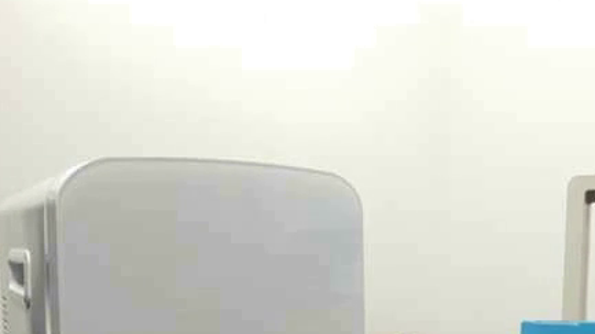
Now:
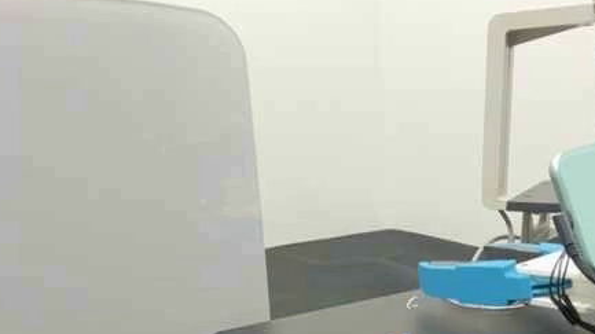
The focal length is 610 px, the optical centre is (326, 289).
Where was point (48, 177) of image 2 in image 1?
[194, 311]
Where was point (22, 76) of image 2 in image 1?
[186, 226]
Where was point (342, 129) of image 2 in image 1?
[410, 263]
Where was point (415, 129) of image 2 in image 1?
[481, 266]
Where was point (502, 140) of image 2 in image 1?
[582, 287]
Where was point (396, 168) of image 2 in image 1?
[461, 301]
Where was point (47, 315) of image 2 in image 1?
out of view
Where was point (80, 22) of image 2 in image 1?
[235, 184]
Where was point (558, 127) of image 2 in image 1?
out of view
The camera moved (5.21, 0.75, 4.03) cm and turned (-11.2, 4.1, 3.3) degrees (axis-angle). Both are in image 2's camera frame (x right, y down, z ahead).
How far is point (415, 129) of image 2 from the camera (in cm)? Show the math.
Same point in image 1: (481, 266)
Lens distortion: small
Corrected for the turn = (481, 266) rotated by (11.2, -4.1, -3.3) degrees = (434, 138)
Disparity in x = 434 − 415 = 19 px
Pixels from centre = 434 − 326 = 108 px
Depth = (focal length × move right − pixels from centre × move ahead) ÷ disparity = (610 × 5.21 − 108 × 4.03) ÷ 19 = (3178.1 − 435.24) ÷ 19 = 2742.86 ÷ 19 = 144.4 cm
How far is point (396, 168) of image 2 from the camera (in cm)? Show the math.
Same point in image 1: (461, 301)
Lens distortion: small
Corrected for the turn = (461, 301) rotated by (11.2, -4.1, -3.3) degrees = (415, 175)
Disparity in x = 415 − 396 = 19 px
Pixels from centre = 415 − 326 = 89 px
Depth = (focal length × move right − pixels from centre × move ahead) ÷ disparity = (610 × 5.21 − 89 × 4.03) ÷ 19 = (3178.1 − 358.67) ÷ 19 = 2819.43 ÷ 19 = 148.4 cm
